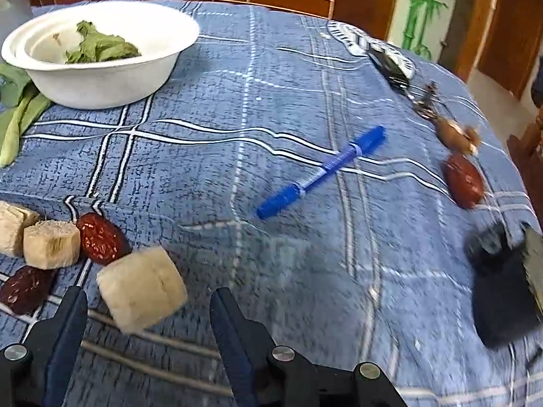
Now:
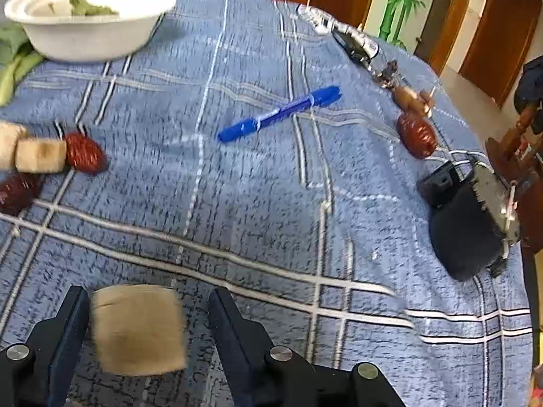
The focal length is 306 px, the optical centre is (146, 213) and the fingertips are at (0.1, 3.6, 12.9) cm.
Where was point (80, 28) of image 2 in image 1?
[91, 73]
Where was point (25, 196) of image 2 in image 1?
[37, 294]
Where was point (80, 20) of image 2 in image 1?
[90, 62]
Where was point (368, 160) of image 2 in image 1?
[417, 226]
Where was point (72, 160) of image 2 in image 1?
[88, 252]
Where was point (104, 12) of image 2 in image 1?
[117, 45]
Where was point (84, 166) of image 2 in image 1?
[103, 259]
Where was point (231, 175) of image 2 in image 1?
[272, 268]
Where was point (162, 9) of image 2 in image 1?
[184, 43]
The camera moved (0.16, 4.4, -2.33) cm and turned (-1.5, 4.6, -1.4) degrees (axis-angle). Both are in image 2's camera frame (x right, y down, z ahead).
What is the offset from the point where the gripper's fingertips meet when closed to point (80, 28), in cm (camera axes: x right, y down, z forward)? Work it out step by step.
In image 1: (91, 73)
Lens distortion: too large to triangulate
Depth by eye ~ 19.4 cm
Right of the camera ~ -4.9 cm
Down from the camera ~ -13.8 cm
Offset = (right, down, depth) - fingertips = (-4.9, -13.8, 19.4) - (0.1, 3.6, 12.9) = (-5.0, -17.4, 6.5) cm
If I closed now, would that point be between the fingertips? no
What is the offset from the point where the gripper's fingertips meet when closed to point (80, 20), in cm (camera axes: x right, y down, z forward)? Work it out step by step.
In image 1: (90, 62)
Lens distortion: too large to triangulate
Depth by eye ~ 18.3 cm
Right of the camera ~ -4.7 cm
Down from the camera ~ -13.8 cm
Offset = (right, down, depth) - fingertips = (-4.7, -13.8, 18.3) - (0.1, 3.6, 12.9) = (-4.8, -17.4, 5.4) cm
If I closed now, would that point be between the fingertips? no
